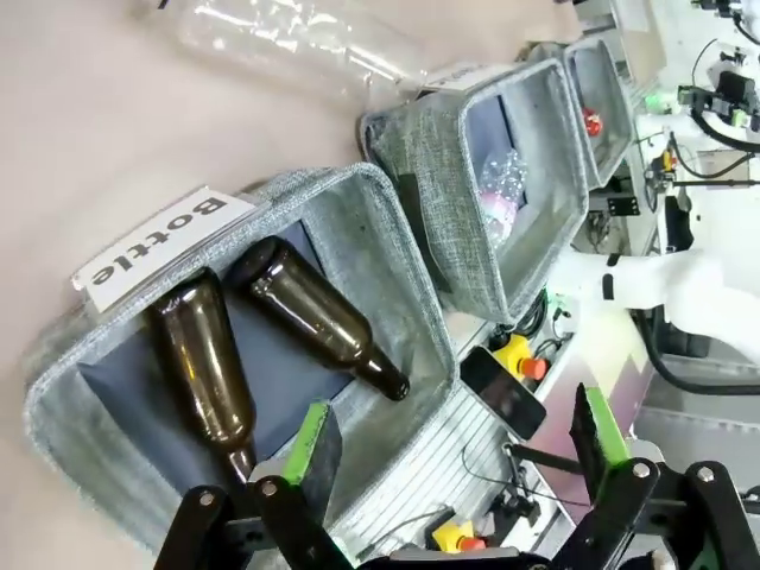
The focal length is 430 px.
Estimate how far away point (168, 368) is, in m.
0.252
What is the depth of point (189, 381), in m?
0.253
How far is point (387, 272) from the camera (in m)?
0.361
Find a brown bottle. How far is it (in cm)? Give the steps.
Location: (302, 302)
Edge pixels: (305, 346), (346, 300)
Span in the image = sqrt((346 - 305)**2 + (346 - 300)**2) = 62 px
Real span ~ 4.7 cm
Depth = focal length * real span / span in the image = 430 * 4.7 / 62 = 32.6 cm
